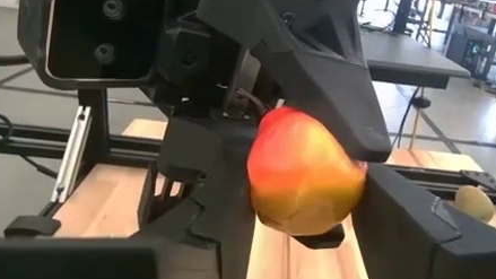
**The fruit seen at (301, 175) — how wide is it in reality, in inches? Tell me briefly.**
Roughly 1.1 inches.

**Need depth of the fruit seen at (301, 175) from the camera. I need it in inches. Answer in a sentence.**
It's 3.3 inches away.

